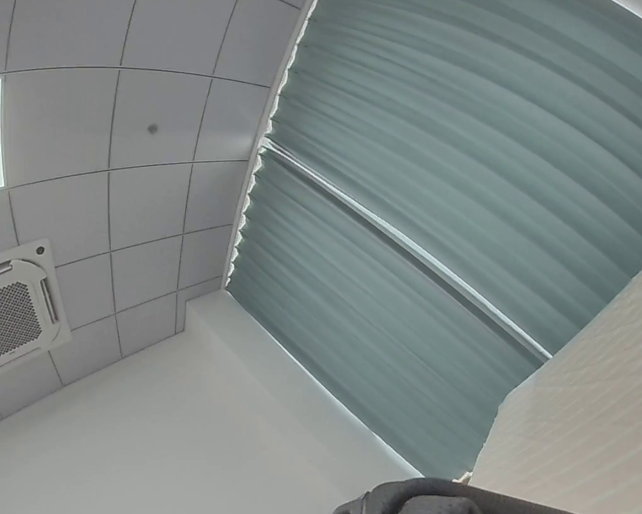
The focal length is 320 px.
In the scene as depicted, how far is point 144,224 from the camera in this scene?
2.329m

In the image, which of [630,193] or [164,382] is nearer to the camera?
[630,193]

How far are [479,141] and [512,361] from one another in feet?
4.278

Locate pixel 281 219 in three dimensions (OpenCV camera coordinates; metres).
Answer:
(-0.325, -0.311, 2.728)

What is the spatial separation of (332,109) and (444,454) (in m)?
2.695

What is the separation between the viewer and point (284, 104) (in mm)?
2488

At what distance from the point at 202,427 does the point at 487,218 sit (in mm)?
2696

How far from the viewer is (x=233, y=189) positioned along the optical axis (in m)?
2.833

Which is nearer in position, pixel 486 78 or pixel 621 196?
pixel 621 196

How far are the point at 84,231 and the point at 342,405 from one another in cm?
242.8

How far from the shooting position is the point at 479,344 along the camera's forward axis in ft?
5.993

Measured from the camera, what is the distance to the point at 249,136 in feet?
8.554

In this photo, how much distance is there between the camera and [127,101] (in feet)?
5.745

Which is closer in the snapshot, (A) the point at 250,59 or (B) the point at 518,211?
(B) the point at 518,211

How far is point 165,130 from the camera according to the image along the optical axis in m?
2.059

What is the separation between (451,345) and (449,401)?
0.450 metres

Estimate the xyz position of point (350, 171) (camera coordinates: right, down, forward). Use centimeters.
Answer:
(19.0, -58.4, 222.3)

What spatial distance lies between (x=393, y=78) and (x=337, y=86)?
1.364ft

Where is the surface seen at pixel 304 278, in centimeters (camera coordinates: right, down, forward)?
(-14.1, 17.1, 268.7)

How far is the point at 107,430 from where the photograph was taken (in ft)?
7.294

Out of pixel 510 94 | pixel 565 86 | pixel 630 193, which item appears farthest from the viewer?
pixel 510 94

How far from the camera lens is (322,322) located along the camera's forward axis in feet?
8.707

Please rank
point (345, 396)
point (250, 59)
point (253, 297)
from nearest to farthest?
point (250, 59)
point (345, 396)
point (253, 297)
